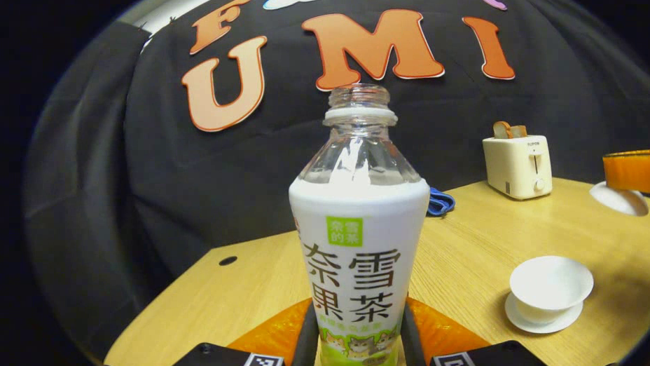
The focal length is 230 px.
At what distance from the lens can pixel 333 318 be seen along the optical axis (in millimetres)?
84

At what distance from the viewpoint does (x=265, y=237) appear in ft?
2.039

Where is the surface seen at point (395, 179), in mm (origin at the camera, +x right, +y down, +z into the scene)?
(24, -2, 73)

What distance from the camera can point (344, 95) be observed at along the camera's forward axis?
0.086 meters

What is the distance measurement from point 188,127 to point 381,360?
68.6cm

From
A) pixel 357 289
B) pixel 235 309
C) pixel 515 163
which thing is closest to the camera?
pixel 357 289

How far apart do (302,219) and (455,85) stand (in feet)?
2.268

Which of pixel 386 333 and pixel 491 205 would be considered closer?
pixel 386 333

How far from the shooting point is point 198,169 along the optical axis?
1.852ft

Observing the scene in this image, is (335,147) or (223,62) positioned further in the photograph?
(223,62)

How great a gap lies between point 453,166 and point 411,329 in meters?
0.628

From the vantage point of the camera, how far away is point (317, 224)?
2.87 inches

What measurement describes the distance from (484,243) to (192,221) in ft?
2.462

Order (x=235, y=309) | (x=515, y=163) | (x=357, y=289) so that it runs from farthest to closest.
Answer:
(x=515, y=163), (x=235, y=309), (x=357, y=289)

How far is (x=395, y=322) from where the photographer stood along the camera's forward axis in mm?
87

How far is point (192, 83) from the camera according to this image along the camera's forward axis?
1.667 feet

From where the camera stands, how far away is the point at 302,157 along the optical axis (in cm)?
56.6

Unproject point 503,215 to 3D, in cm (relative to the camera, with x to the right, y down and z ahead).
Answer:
(37.0, 6.9, 35.5)

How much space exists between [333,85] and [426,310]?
0.553 metres

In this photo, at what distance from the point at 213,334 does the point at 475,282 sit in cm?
37.3

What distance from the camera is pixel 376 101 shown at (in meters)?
0.085

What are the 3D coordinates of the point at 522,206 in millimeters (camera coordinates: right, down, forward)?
(441, 47, 355)
